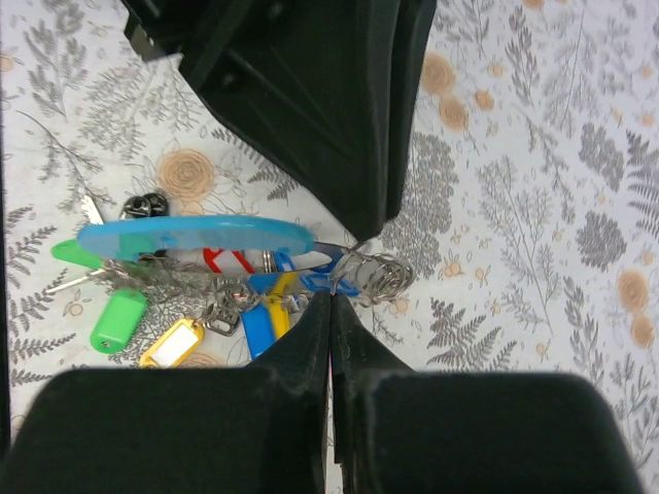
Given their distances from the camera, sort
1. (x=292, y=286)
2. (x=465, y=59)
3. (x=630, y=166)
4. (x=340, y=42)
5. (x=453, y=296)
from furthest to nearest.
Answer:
(x=630, y=166) > (x=465, y=59) > (x=453, y=296) > (x=292, y=286) > (x=340, y=42)

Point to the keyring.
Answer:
[376,276]

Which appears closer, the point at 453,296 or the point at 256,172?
the point at 256,172

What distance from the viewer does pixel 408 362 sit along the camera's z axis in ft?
1.044

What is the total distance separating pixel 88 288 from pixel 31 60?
0.163 meters

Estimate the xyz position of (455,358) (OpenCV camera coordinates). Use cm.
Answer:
(10.1, 8.8, 33.0)

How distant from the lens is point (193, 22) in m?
0.122

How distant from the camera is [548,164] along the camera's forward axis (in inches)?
15.20

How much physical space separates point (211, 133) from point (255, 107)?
0.181m

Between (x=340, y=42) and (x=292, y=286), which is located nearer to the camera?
(x=340, y=42)

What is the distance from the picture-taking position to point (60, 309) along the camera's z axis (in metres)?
0.258

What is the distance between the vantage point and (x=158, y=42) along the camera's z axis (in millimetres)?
115

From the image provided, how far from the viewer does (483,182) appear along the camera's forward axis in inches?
14.25

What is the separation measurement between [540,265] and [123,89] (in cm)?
37.3

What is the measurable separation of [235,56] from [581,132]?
16.01 inches

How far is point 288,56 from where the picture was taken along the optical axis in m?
0.119

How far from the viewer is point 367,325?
1.028ft

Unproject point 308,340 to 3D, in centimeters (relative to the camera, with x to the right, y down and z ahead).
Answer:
(-0.6, 2.1, 9.7)
